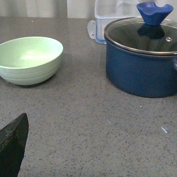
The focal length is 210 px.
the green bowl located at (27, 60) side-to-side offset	left: 14.7 centimeters
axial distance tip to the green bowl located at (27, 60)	31.7 centimeters
